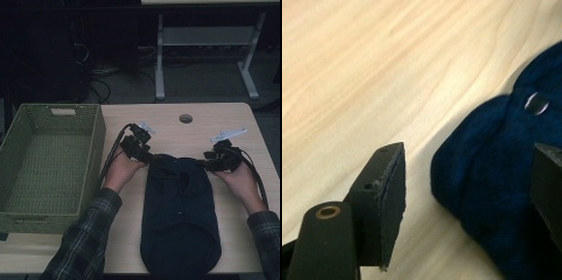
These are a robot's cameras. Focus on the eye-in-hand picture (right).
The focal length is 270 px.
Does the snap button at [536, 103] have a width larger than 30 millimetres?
Nope

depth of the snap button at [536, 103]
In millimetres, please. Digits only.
170

